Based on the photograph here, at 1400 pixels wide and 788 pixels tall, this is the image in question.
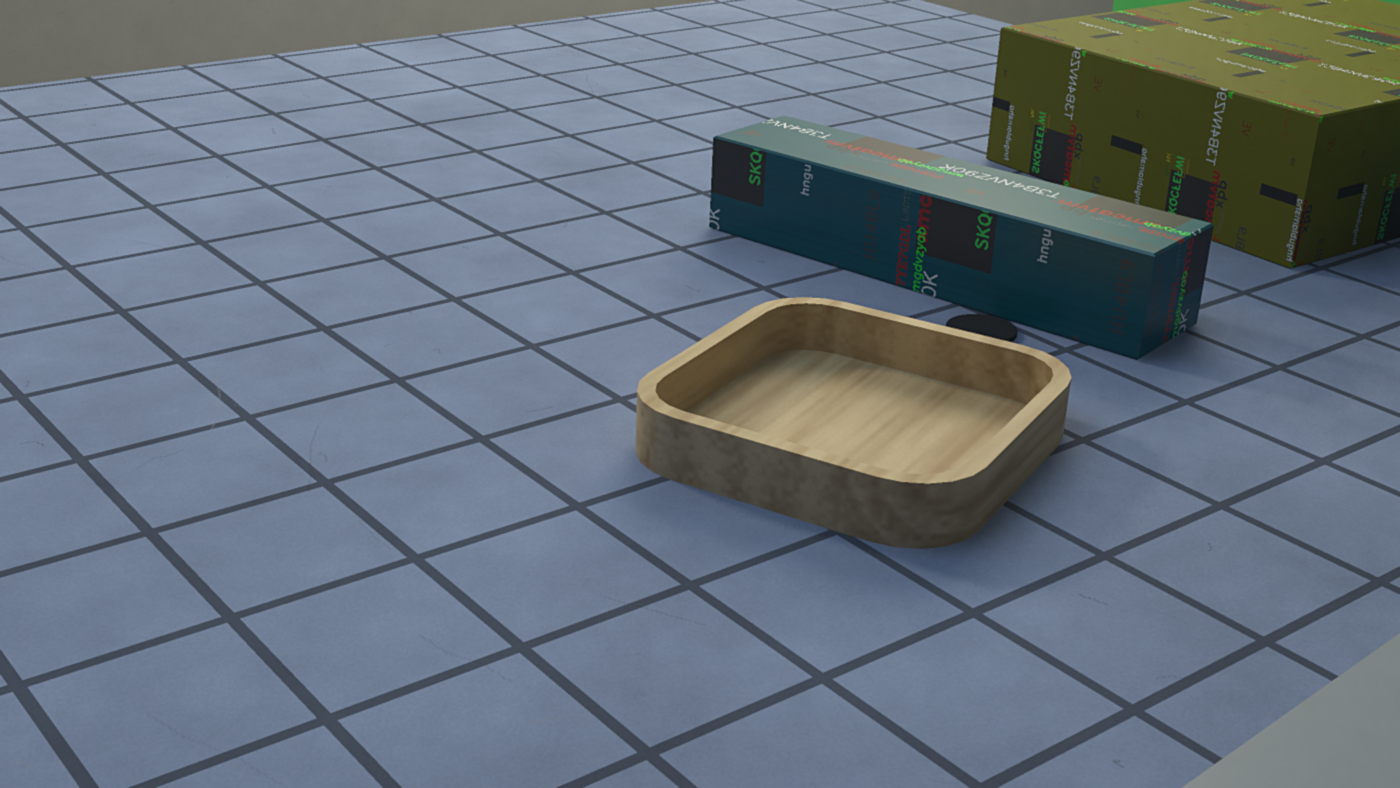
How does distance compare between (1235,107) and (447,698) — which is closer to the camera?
(447,698)

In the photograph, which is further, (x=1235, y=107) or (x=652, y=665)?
(x=1235, y=107)

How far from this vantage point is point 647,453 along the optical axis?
1.581 ft

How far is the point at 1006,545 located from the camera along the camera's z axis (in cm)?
45.1

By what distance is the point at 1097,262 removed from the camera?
567 millimetres

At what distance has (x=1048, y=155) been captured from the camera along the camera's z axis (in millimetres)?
745

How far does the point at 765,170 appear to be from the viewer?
64.7cm

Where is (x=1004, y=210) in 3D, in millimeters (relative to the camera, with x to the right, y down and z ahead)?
(105, -63, 588)

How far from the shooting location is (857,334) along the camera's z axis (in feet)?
1.80

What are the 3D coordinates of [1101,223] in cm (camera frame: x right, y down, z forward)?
(13.6, -5.8, 58.0)

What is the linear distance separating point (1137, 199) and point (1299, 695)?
35.4 centimetres

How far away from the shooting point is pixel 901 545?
448mm

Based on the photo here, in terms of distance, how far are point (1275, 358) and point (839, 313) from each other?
15.2 centimetres

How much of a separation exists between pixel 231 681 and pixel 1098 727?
0.19 metres

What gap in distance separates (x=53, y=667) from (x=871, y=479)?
20.3cm

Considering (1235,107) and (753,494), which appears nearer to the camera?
(753,494)

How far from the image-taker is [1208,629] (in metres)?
0.42

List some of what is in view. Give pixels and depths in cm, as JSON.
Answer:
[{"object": "box", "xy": [964, 232], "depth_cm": 59.8}]
